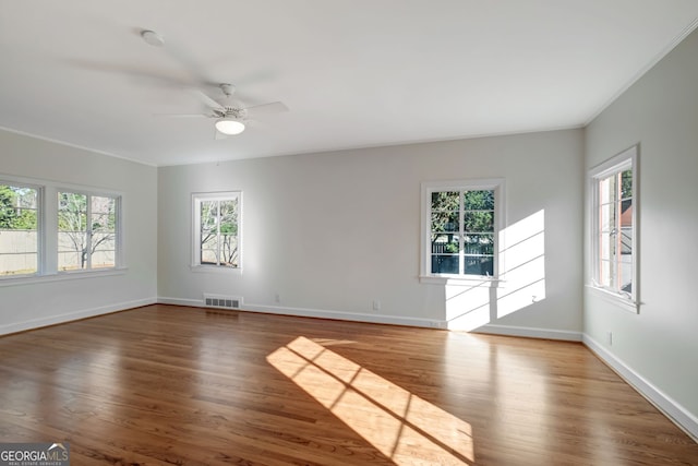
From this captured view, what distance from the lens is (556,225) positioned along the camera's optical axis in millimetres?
4266

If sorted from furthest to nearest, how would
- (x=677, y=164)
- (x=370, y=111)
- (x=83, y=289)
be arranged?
(x=83, y=289)
(x=370, y=111)
(x=677, y=164)

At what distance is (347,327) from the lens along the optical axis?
15.8ft

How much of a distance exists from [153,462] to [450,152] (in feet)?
15.1

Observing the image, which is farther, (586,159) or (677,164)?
(586,159)

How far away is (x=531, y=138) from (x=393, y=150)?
188 centimetres

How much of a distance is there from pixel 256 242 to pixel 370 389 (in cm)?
368

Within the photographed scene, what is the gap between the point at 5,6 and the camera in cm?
204

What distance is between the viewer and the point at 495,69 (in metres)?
2.79

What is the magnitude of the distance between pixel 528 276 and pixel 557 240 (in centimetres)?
59

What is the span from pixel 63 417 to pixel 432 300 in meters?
4.10

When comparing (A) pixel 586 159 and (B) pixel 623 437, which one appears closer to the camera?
(B) pixel 623 437

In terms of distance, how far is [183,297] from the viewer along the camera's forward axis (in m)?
6.36

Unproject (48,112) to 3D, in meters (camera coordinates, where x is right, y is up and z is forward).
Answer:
(-3.49, 1.39, 3.80)

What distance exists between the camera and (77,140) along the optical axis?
489 centimetres

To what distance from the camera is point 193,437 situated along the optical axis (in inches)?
84.8

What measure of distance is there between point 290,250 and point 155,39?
3.69 meters

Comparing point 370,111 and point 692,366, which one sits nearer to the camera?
point 692,366

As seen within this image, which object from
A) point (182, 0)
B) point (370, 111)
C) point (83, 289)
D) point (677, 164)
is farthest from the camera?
point (83, 289)

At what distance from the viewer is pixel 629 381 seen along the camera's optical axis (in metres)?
3.00

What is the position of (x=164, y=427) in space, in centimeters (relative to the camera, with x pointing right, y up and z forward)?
(-128, -134, 226)

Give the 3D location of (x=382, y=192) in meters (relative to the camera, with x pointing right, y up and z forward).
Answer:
(0.52, 0.63, 5.07)

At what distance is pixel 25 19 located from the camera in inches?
85.2
